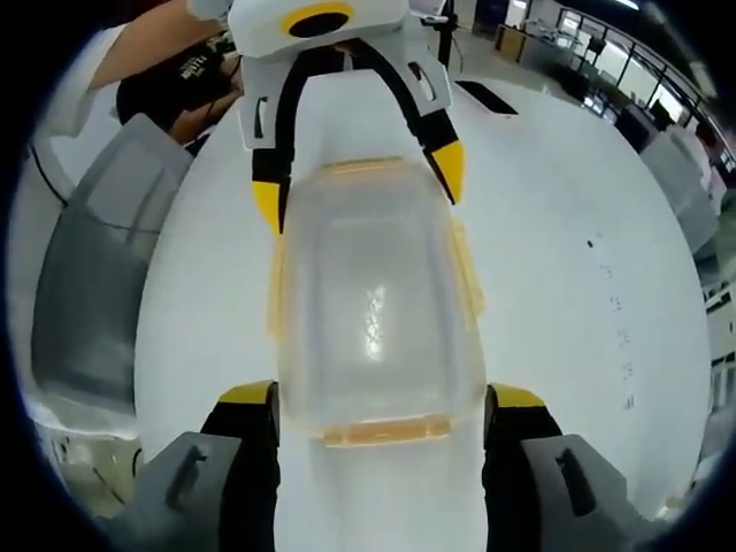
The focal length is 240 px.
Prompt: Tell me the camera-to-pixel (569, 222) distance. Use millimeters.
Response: 232 mm

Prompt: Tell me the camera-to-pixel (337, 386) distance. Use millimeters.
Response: 149 mm

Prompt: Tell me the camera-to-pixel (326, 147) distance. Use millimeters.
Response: 282 mm

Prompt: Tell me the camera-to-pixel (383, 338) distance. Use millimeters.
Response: 162 mm

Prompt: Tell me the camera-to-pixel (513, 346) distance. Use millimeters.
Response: 183 mm

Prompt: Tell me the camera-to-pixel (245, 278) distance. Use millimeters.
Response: 215 mm

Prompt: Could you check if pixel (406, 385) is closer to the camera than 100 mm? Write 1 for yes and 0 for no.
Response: 0

